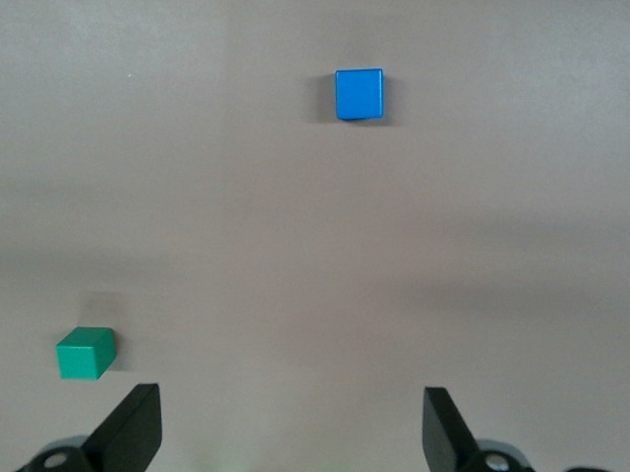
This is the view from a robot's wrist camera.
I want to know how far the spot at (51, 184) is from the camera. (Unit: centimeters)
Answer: 55.5 cm.
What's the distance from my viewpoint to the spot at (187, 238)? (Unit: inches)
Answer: 22.5 in.
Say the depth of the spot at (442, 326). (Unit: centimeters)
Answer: 59.6 cm.
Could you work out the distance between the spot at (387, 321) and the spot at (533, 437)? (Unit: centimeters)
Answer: 29.1 cm.
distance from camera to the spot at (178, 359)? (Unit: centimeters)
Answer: 62.2 cm.
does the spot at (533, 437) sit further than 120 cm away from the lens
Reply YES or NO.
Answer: NO.
